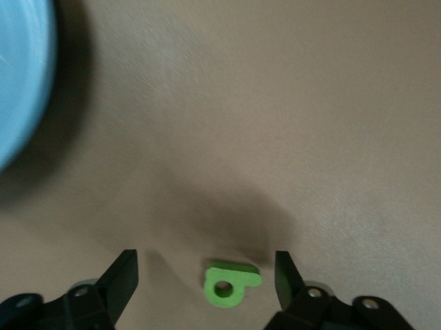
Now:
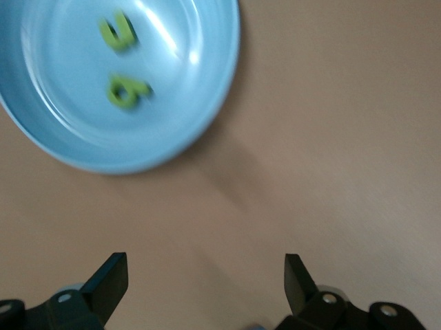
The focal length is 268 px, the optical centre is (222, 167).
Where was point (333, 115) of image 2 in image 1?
[208, 129]
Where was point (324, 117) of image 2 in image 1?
[197, 132]
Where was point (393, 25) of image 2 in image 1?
[268, 13]
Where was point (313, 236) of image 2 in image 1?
[201, 289]
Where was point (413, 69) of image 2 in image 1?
[299, 66]
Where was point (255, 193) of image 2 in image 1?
[120, 236]
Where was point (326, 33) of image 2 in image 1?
[188, 25]
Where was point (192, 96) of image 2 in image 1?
[14, 113]
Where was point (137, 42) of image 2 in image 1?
out of view
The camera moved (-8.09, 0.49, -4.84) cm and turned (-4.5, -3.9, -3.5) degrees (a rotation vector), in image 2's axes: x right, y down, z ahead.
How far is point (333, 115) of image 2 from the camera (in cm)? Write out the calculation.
In image 1: (208, 129)
Lens distortion: small
With the camera's turn undone = (208, 129) rotated by (4.5, 3.9, 3.5) degrees = (229, 107)
Shift in x = 229 - 333 = -104 px
Pixels from centre = 229 - 222 = 7 px
Depth = (focal length * move right - pixels from centre * move ahead) / shift = (268 * (-8.09) - 7 * (-4.84)) / (-104) = (-2168.12 - (-33.88)) / (-104) = -2134.24 / (-104) = 20.5 cm
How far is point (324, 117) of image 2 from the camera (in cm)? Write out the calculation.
In image 1: (197, 132)
Lens distortion: small
With the camera's turn undone = (197, 132) rotated by (4.5, 3.9, 3.5) degrees = (218, 110)
Shift in x = 218 - 324 = -106 px
Pixels from centre = 218 - 222 = -4 px
Depth = (focal length * move right - pixels from centre * move ahead) / shift = (268 * (-8.09) - (-4) * (-4.84)) / (-106) = (-2168.12 - 19.36) / (-106) = -2187.48 / (-106) = 20.6 cm
